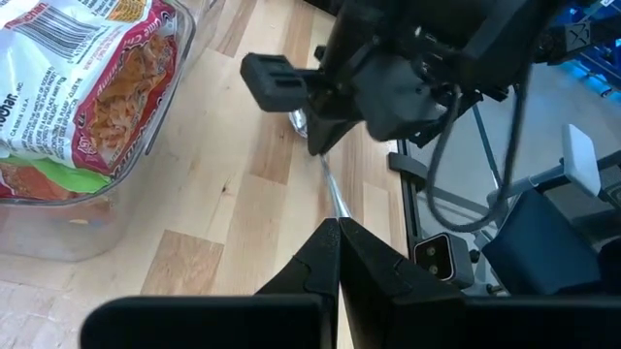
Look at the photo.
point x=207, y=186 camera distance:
27 centimetres
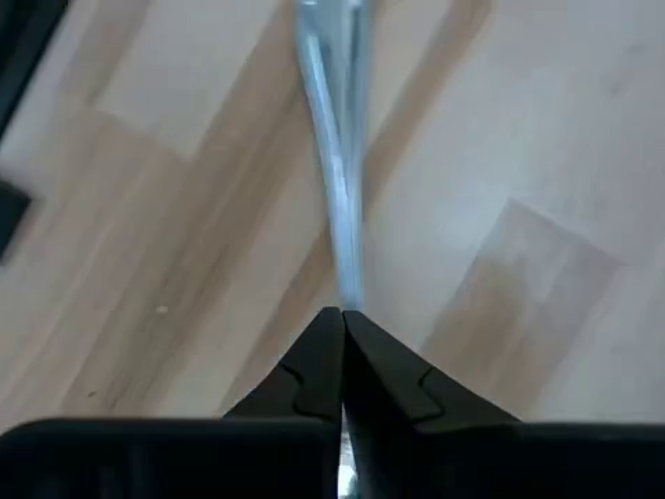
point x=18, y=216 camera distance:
13 centimetres
